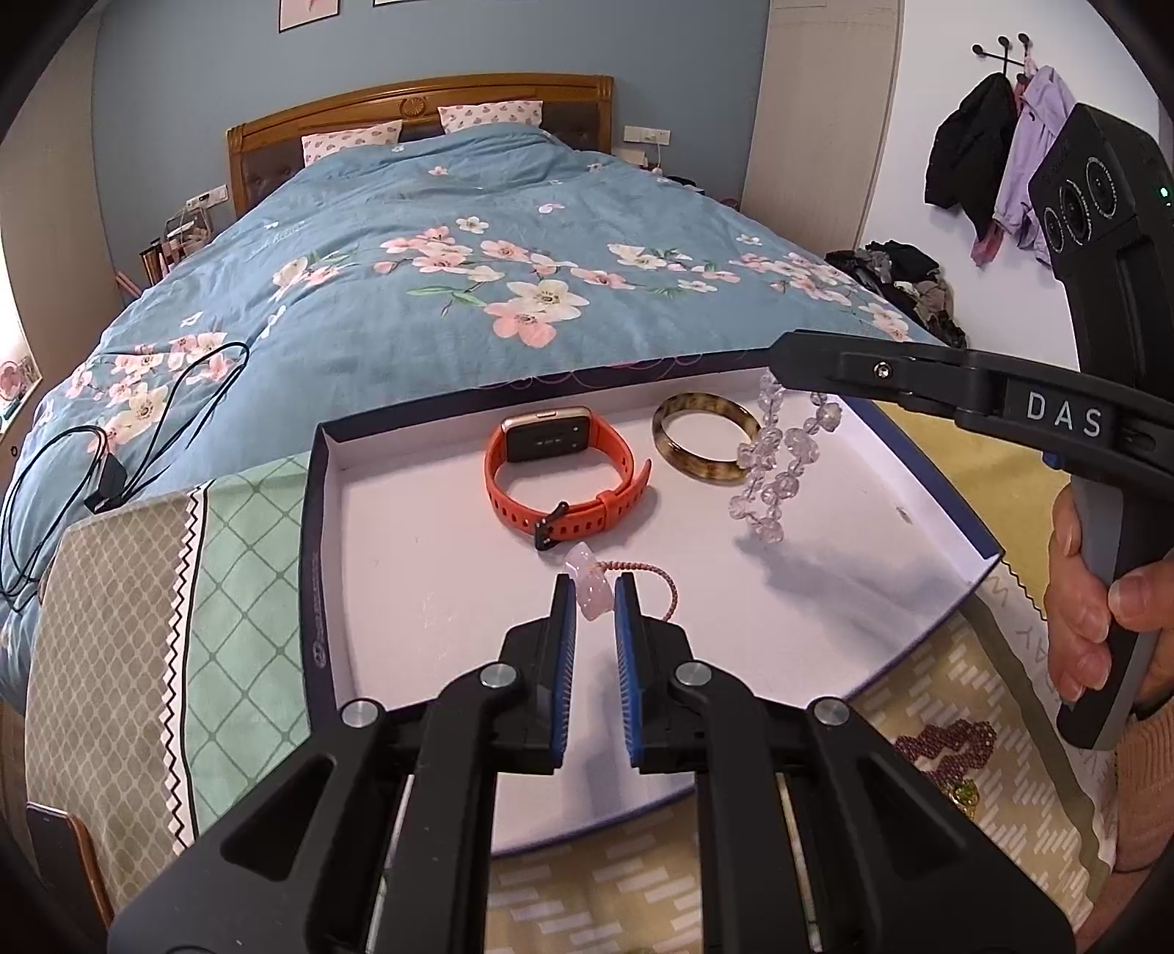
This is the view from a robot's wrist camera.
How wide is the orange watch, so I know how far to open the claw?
6.7 cm

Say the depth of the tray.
16.8 cm

